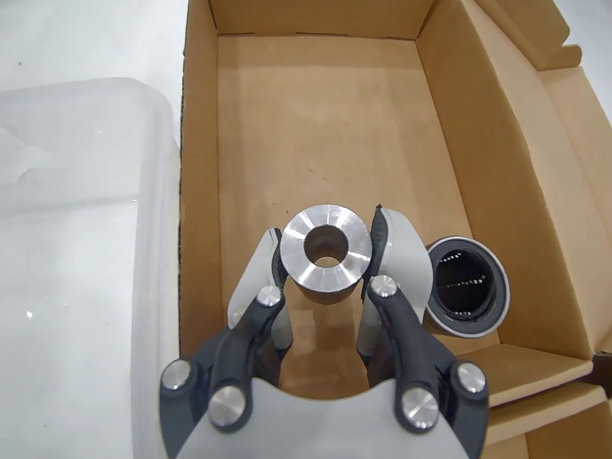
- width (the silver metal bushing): 38 mm
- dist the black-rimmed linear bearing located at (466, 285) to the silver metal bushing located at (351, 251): 78 mm
